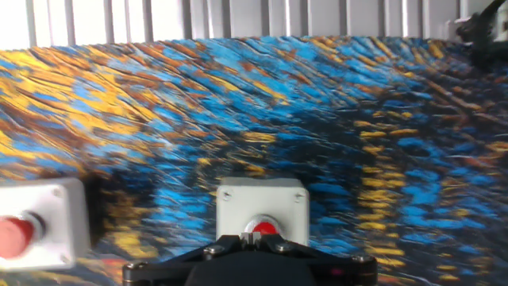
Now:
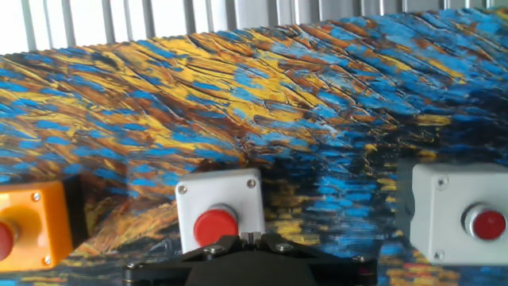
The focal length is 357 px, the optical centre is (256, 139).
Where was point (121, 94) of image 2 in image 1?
out of view
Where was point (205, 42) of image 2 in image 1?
[45, 55]
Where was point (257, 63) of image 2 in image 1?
[94, 76]
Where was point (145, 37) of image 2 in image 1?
out of view
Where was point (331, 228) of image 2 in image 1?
[167, 240]
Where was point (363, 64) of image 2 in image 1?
[194, 83]
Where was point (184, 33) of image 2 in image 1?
[26, 47]
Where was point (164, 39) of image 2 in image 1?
[7, 51]
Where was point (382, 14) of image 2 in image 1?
[210, 38]
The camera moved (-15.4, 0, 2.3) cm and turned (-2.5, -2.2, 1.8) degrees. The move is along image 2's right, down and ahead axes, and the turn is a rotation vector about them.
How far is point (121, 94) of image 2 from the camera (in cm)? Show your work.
Same point in image 1: out of view, so can't triangulate
Depth ≈ 35.8 cm
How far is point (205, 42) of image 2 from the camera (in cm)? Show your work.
Same point in image 1: (45, 55)
Lens distortion: small
Corrected for the turn = (45, 55) rotated by (2.5, 2.2, -1.8) degrees = (58, 47)
Disparity in x = 58 − 205 = -147 px
Pixels from centre = 58 − 256 = -198 px
Depth = (focal length × move right − pixels from centre × move ahead) / disparity = (357 × (-15.4) − (-198) × 2.3) / (-147) = (-5497.8 − (-455.4)) / (-147) = -5042.4 / (-147) = 34.3 cm
